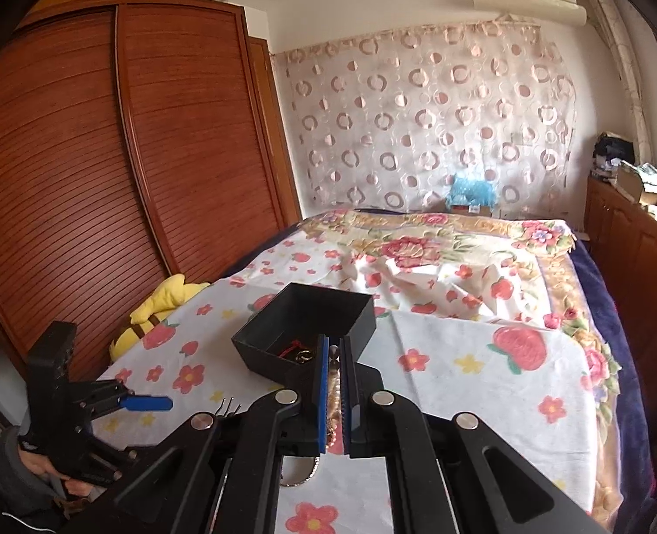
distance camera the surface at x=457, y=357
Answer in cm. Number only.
27.5
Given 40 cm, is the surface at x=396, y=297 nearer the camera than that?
No
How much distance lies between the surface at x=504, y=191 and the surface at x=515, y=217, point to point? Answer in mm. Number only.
206
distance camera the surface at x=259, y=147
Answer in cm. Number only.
127.0
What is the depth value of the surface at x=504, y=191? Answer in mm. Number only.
1613
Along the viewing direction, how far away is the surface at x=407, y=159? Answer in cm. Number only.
187.6
